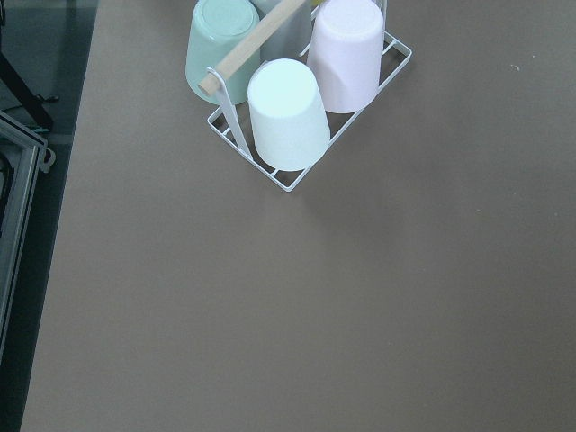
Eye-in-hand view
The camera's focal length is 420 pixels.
- depth at the spot at pixel column 471, row 364 (cm): 43
- camera-to-spot at pixel column 82, row 325 distance (cm): 46
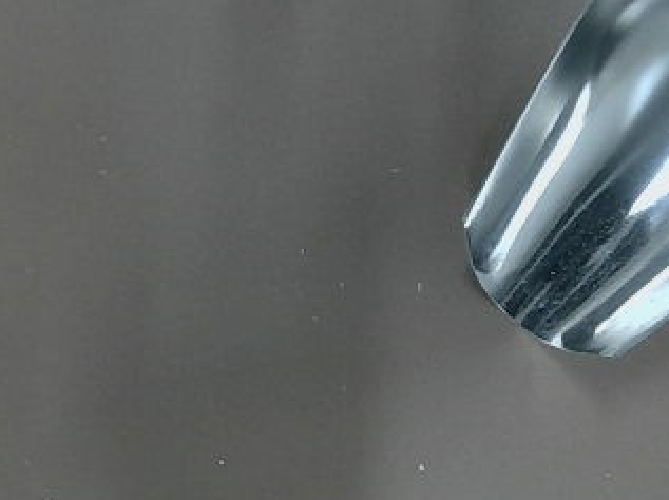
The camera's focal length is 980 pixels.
- depth at the spot at pixel column 174, row 195 (cm): 36
- camera-to-spot at pixel column 231, row 3 distance (cm): 36
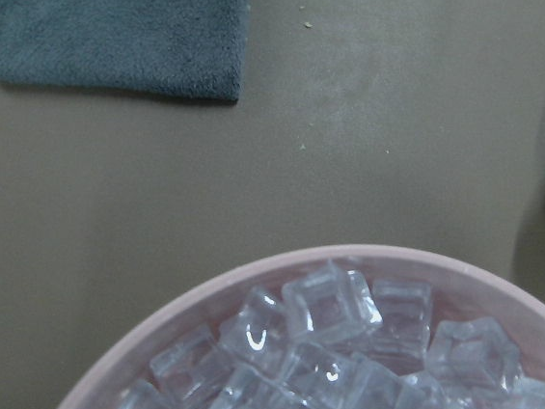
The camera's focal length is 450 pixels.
- depth at the spot at pixel column 537, row 16 (cm): 26
- camera-to-spot at pixel column 475, row 233 distance (cm): 24
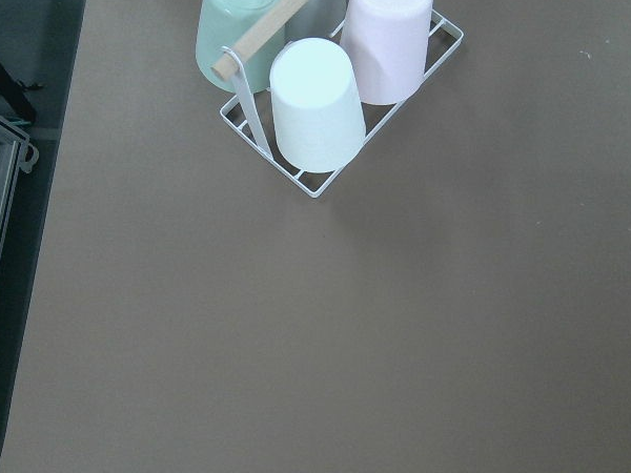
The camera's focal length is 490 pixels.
- depth at the spot at pixel column 617, row 379 (cm): 43
- camera-to-spot at pixel column 422, row 35 distance (cm): 37
